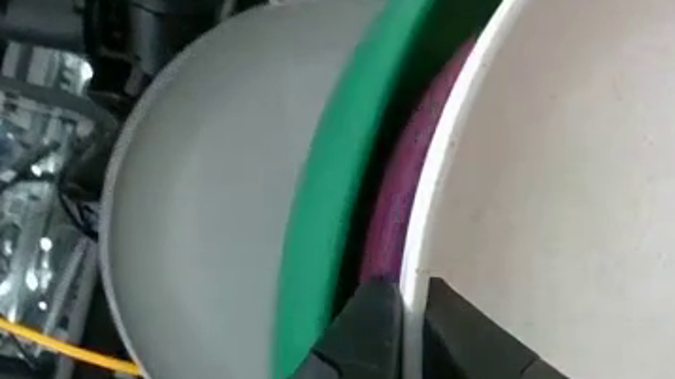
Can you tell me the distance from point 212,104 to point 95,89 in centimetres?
8.1

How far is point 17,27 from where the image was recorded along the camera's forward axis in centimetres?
32.9

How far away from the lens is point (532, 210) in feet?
0.437

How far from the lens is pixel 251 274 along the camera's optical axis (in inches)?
13.35

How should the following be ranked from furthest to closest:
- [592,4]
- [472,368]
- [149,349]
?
[149,349] > [592,4] > [472,368]

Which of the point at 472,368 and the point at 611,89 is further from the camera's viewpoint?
the point at 611,89

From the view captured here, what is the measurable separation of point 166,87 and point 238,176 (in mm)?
61

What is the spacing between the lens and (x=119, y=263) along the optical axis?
324mm

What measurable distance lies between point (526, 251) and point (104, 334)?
0.705 m

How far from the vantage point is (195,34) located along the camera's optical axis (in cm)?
33.1

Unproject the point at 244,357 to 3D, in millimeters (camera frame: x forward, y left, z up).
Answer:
(334, 52, -93)

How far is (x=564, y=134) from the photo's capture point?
0.135 metres

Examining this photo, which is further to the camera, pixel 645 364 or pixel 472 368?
pixel 645 364

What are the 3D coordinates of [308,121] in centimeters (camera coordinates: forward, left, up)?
(34.2, 1.7, 3.8)

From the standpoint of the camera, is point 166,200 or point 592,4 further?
point 166,200

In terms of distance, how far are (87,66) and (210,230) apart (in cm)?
12.1

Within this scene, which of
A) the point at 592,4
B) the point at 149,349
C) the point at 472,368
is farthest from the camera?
the point at 149,349

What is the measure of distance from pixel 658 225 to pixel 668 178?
11mm

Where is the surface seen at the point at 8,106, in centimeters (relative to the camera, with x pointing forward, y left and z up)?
(251.5, 137.2, 34.5)

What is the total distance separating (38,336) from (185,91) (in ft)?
1.695

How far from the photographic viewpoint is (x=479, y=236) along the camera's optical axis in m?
0.125

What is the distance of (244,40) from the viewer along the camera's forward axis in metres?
0.333

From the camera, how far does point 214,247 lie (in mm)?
338
